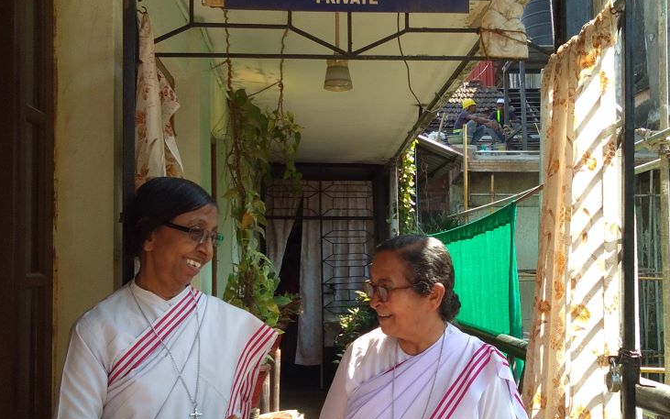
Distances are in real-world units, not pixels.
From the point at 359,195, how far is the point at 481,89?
7.36 meters

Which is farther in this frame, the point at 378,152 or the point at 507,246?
the point at 378,152

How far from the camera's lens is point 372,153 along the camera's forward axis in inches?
323

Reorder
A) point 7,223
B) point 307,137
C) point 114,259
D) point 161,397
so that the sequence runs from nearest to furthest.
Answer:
point 161,397 < point 7,223 < point 114,259 < point 307,137

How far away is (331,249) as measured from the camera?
354 inches

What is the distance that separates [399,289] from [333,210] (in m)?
7.27

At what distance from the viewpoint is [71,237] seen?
7.72 ft

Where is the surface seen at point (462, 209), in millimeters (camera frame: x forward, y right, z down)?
(10001, 1840, 1)

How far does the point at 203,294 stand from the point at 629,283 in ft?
4.49

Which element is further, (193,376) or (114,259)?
(114,259)

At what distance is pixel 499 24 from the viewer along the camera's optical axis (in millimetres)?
2896

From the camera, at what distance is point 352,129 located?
6969 mm

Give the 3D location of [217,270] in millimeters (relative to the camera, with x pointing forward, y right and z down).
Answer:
(5119, -860, 445)

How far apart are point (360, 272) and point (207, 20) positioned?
5.37m

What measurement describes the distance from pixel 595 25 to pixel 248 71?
314 centimetres

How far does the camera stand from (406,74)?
5164 millimetres

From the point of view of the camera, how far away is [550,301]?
8.04ft

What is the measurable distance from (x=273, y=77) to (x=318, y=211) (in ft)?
12.6

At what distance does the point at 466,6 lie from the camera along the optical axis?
8.74 feet

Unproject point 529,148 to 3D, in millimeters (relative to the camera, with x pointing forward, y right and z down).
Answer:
(14487, 4066, -1283)

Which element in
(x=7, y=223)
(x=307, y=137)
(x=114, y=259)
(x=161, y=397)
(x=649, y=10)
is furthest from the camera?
(x=649, y=10)

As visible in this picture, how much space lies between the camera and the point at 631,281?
2.24m

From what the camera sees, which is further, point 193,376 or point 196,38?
point 196,38
